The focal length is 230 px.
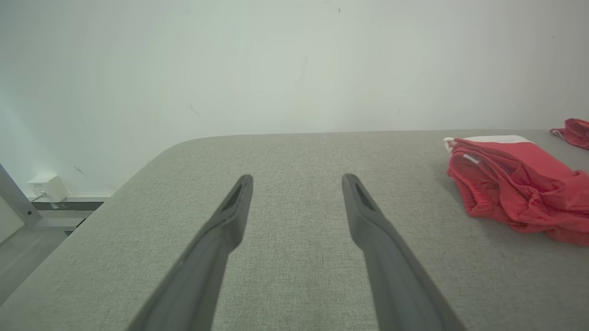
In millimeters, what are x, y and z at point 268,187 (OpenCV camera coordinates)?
(-37, 18, 316)

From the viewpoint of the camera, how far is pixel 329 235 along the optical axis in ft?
0.80

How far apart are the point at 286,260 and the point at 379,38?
58.1cm

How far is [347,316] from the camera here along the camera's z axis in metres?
0.18

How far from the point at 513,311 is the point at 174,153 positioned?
55.0 centimetres

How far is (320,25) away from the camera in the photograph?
1.763 ft

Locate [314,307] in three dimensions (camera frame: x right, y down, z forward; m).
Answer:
(0.016, 0.114, 0.189)

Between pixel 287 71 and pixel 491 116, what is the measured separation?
61.2 cm

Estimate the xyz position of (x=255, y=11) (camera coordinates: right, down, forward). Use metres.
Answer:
(-0.096, -0.394, 0.525)

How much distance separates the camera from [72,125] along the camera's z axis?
673 millimetres

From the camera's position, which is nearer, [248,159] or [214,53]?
[248,159]

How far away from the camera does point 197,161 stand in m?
0.41

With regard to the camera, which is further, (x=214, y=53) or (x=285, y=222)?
(x=214, y=53)

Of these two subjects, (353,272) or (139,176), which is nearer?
(353,272)

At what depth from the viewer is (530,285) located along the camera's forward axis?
0.19 meters

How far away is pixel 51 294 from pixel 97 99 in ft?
2.11

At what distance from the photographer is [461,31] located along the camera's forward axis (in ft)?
1.76

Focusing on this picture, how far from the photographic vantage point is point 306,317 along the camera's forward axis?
7.23 inches

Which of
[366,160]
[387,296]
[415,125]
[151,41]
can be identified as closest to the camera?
[387,296]

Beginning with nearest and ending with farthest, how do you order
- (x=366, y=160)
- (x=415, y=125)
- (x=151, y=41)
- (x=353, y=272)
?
(x=353, y=272) < (x=366, y=160) < (x=151, y=41) < (x=415, y=125)

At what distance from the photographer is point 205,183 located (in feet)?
1.12

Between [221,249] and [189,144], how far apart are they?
0.50m

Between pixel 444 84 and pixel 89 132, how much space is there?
42.41 inches
